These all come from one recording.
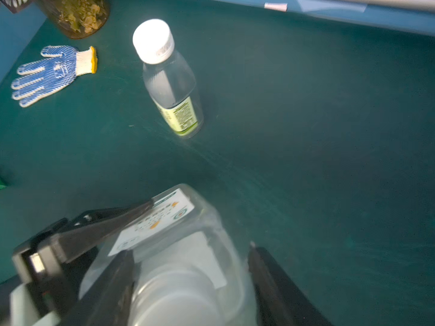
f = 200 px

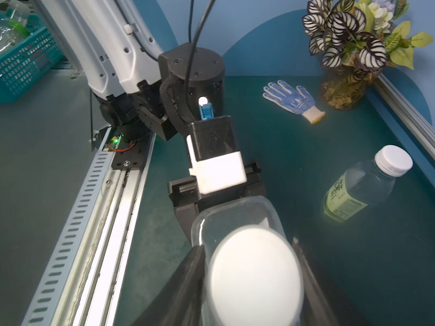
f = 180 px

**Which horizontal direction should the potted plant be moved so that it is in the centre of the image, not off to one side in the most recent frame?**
Left

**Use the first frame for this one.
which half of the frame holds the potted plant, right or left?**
Left

